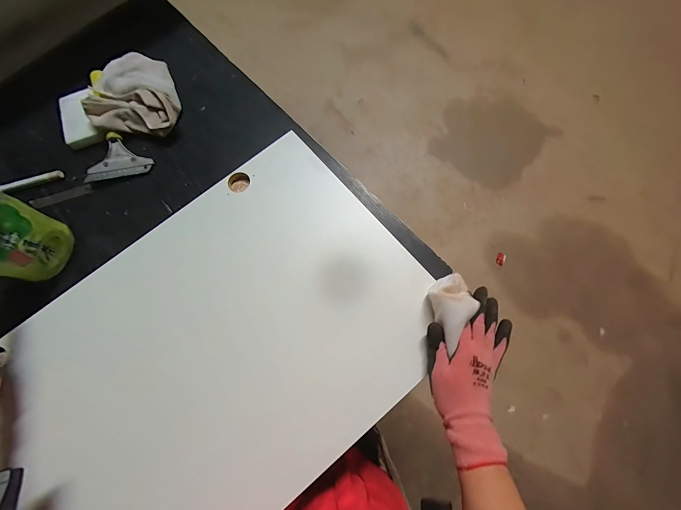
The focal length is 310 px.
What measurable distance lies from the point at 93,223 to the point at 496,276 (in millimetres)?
1252

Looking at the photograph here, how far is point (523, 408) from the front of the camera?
111.0 cm

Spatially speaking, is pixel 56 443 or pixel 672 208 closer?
pixel 56 443

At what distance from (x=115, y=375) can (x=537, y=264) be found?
4.500ft

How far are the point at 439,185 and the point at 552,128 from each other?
0.60m

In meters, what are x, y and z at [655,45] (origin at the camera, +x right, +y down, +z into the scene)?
(1.578, -1.051, 1.565)

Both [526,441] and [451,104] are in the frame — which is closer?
[526,441]

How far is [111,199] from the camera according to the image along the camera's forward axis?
50.6 cm

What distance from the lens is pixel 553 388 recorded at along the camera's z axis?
3.694ft

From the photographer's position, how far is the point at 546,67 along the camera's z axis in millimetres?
1528

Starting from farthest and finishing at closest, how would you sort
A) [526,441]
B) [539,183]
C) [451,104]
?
[451,104] > [539,183] > [526,441]

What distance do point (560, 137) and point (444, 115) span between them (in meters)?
0.52

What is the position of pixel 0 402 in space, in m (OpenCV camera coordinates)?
(-0.435, 0.189, 0.399)

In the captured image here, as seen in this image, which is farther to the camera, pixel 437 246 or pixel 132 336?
pixel 437 246

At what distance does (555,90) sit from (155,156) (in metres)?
1.75

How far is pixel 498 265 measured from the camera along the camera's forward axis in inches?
48.65

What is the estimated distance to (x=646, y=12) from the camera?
1609 millimetres

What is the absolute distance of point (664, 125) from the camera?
1.40 m

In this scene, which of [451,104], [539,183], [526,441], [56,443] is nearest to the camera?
[56,443]

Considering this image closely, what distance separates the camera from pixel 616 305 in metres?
1.21

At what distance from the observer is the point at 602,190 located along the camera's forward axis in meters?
1.32

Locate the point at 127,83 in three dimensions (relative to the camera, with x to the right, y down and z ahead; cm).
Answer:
(-34.8, -28.0, 50.9)

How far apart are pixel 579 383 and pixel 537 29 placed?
166.9cm
